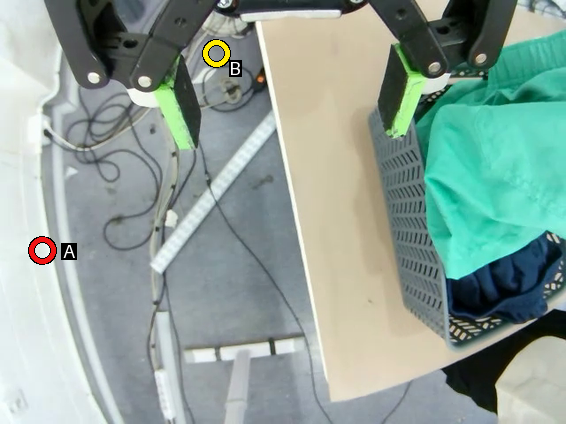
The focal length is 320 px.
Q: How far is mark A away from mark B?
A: 1135 mm
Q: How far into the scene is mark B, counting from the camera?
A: 1311 mm
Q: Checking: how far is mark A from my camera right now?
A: 1066 mm
